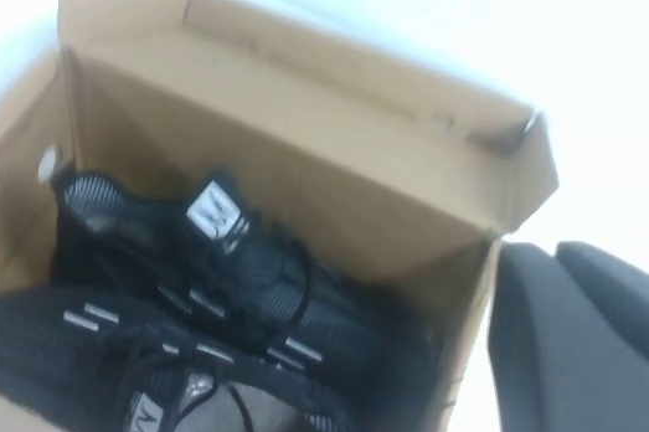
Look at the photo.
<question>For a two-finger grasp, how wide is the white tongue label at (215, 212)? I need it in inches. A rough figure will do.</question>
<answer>Roughly 1 inch</answer>
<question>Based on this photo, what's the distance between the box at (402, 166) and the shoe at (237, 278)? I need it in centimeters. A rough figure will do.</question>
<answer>Roughly 13 centimeters</answer>
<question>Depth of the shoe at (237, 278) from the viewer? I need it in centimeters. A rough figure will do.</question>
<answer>Roughly 47 centimeters</answer>
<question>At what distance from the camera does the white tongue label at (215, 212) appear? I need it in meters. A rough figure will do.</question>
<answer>Roughly 0.46 meters</answer>
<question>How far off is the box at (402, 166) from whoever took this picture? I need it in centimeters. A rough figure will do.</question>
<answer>Roughly 49 centimeters</answer>
